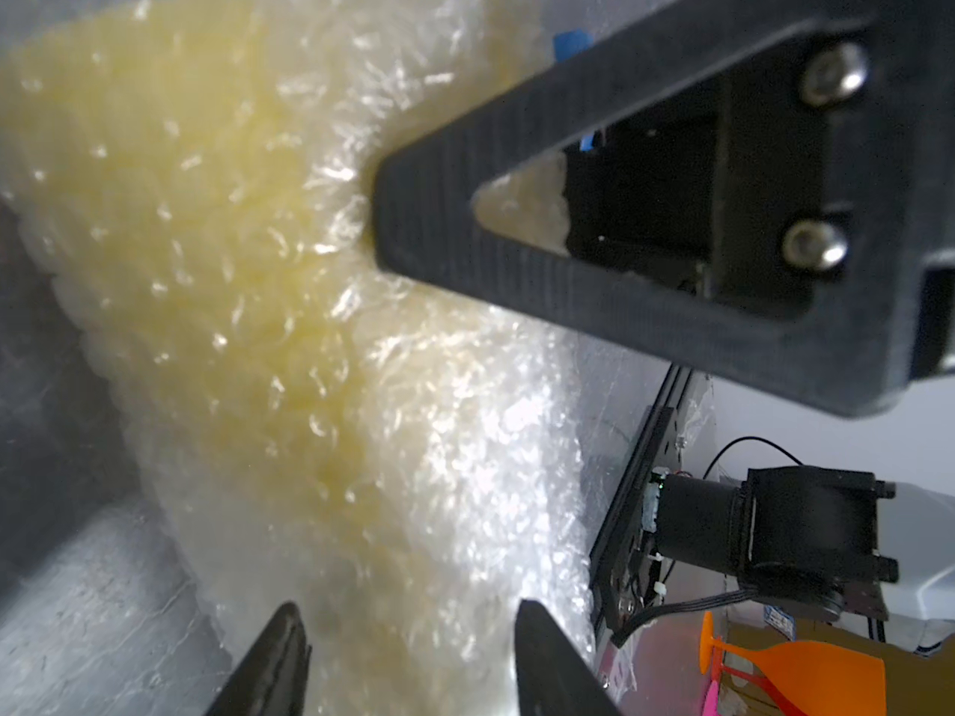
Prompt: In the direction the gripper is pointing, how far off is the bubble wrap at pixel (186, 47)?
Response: The gripper's remaining advance to be level with the bubble wrap at pixel (186, 47) is 8 millimeters.

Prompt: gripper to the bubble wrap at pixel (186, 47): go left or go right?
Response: Measured against the claw, the bubble wrap at pixel (186, 47) lies left.

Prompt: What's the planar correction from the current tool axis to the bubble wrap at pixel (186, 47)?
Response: The in-plane displacement from the gripper axis to the bubble wrap at pixel (186, 47) amounts to 28 millimeters to the left and 89 millimeters up.

